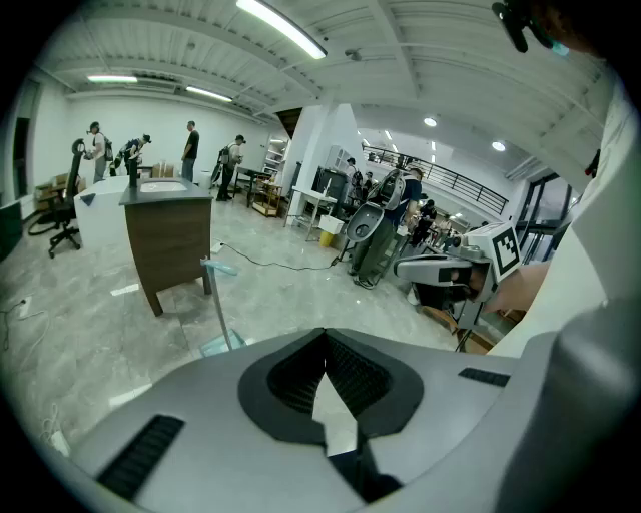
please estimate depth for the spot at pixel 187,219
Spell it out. Two feet
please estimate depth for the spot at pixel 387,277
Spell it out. Seven feet
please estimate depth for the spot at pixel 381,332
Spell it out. Four feet
